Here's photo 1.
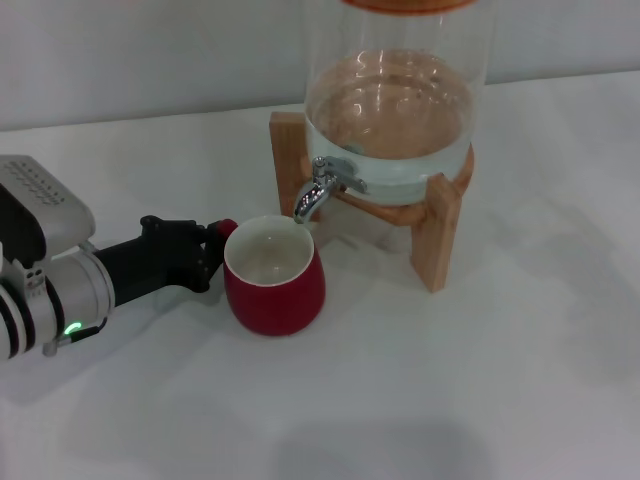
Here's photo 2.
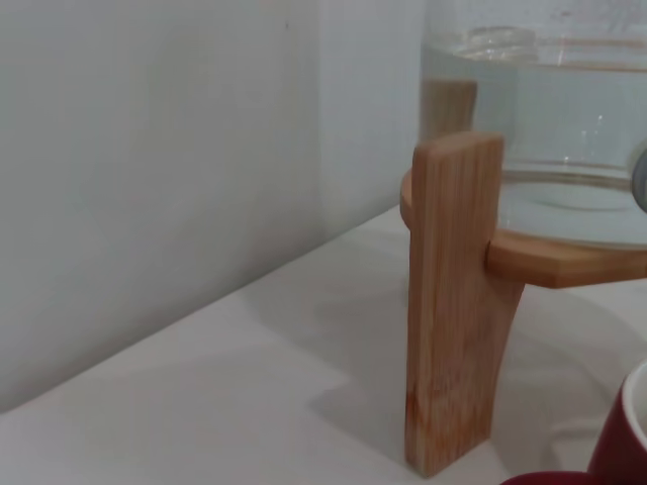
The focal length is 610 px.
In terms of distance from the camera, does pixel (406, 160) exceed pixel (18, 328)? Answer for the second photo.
Yes.
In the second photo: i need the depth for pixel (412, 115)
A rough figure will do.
The estimated depth of pixel (412, 115) from the camera is 543 mm.
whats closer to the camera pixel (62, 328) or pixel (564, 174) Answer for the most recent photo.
Between pixel (62, 328) and pixel (564, 174), the one that comes first in depth is pixel (564, 174).
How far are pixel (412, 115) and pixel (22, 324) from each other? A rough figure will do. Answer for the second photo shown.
Pixel (412, 115) and pixel (22, 324) are 360 mm apart.
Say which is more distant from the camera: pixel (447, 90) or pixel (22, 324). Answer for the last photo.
From the camera's viewpoint, the farther of pixel (447, 90) and pixel (22, 324) is pixel (22, 324).
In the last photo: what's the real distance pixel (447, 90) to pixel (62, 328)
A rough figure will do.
Between pixel (447, 90) and pixel (62, 328), the distance is 236 mm.
